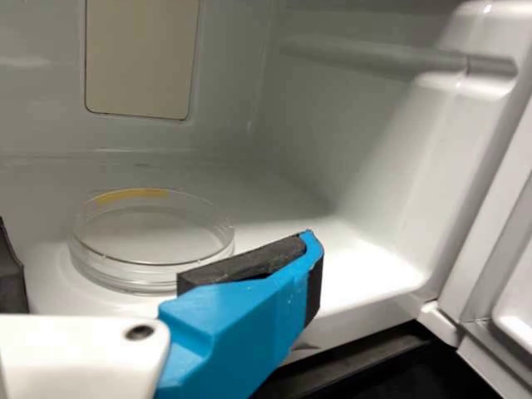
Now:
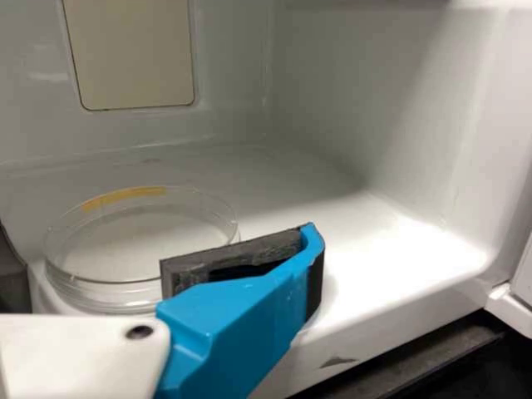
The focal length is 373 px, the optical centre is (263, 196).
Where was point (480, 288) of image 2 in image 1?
[414, 302]
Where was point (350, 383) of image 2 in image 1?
[310, 368]
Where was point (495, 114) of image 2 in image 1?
[439, 169]
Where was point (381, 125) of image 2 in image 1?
[351, 164]
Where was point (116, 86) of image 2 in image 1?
[120, 93]
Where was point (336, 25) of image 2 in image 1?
[323, 77]
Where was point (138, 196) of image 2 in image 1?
[141, 196]
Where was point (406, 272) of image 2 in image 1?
[362, 282]
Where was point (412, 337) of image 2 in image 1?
[361, 335]
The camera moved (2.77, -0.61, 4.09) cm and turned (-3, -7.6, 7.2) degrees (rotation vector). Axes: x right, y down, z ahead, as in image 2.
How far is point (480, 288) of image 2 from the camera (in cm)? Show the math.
In image 1: (414, 302)
Lens distortion: small
Without the rotation = (414, 302) rotated by (3, 7.6, -7.2) degrees = (485, 264)
Parallax in y = 264 - 288 = -24 px
Pixels from centre = 264 - 196 = 68 px
Depth = (focal length · move down - pixels from centre · move ahead) / parallax = (373 · (-0.61) - 68 · 4.09) / (-24) = (-227.53 - 278.12) / (-24) = -505.65 / (-24) = 21.1 cm
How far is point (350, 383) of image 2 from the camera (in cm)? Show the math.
In image 1: (310, 368)
Lens distortion: small
Without the rotation = (310, 368) rotated by (3, 7.6, -7.2) degrees = (380, 339)
Parallax in y = 339 - 383 = -44 px
Pixels from centre = 339 - 196 = 143 px
Depth = (focal length · move down - pixels from centre · move ahead) / parallax = (373 · (-0.61) - 143 · 4.09) / (-44) = (-227.53 - 584.87) / (-44) = -812.4 / (-44) = 18.5 cm
